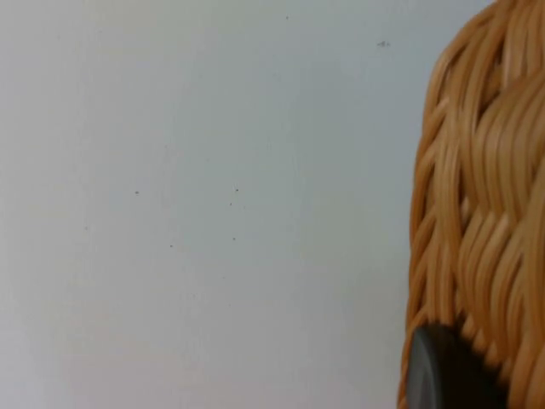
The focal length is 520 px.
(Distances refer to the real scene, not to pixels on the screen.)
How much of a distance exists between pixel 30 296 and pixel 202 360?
0.253 feet

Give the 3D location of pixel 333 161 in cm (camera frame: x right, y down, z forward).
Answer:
(2.7, -2.4, 24.3)

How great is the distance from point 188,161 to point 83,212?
0.154 feet

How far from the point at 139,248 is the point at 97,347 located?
4.5 cm

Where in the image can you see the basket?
(485, 214)

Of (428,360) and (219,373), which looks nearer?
(428,360)

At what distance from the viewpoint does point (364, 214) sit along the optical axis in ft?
0.827

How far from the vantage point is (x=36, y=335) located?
21.2 centimetres

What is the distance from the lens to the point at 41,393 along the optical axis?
216 mm

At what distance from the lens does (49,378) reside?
8.51 inches

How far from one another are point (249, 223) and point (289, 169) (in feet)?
0.101

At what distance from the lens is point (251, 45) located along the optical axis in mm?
223

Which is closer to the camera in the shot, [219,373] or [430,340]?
[430,340]

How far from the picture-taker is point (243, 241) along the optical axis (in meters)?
0.235

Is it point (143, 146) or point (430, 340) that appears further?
point (143, 146)

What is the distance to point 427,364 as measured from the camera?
103mm

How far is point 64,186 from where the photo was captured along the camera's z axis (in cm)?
20.7

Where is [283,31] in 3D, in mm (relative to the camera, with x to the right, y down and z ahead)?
(4, -79, 227)
